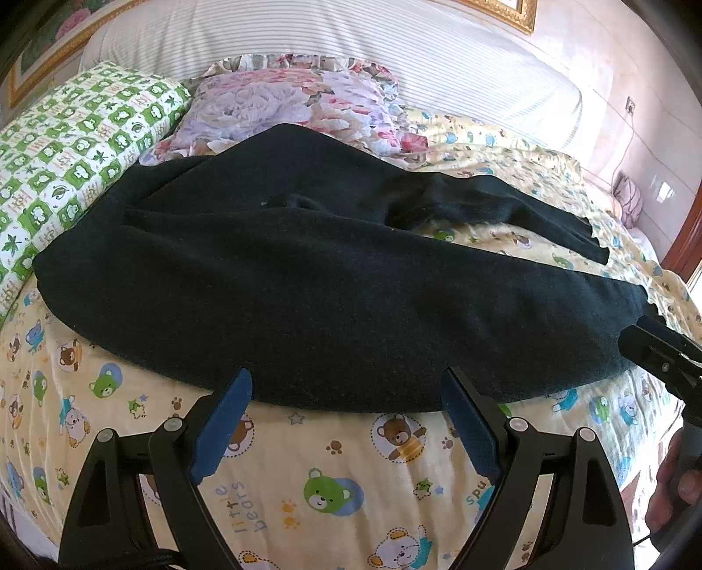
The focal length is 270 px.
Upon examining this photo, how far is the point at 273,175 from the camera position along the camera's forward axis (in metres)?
0.257

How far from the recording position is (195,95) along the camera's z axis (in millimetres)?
370

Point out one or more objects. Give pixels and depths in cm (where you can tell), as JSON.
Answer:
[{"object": "yellow bear-print sheet", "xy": [334, 482], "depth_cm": 11.7}, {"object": "green checked pillow", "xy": [66, 149]}, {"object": "floral pillow", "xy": [285, 101], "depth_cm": 34.3}]

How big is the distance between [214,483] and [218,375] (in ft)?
0.207

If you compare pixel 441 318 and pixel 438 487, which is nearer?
pixel 438 487

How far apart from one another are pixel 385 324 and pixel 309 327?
0.046 meters

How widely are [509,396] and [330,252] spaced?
0.157 metres

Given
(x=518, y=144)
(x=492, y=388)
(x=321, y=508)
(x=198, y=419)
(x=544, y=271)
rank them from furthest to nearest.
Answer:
(x=518, y=144)
(x=544, y=271)
(x=492, y=388)
(x=321, y=508)
(x=198, y=419)

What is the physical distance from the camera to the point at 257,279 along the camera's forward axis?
175mm

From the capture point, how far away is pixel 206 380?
13.7cm

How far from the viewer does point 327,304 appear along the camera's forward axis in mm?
168

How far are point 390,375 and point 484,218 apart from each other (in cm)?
20.3

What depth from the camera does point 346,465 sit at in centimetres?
12.4

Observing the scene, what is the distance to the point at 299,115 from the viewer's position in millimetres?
347

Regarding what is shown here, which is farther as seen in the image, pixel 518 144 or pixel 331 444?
pixel 518 144

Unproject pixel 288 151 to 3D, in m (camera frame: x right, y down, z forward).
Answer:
(-0.063, -0.161, 0.267)

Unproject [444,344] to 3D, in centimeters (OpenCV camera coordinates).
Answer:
(6.1, 3.0, 15.6)

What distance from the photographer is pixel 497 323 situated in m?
0.165
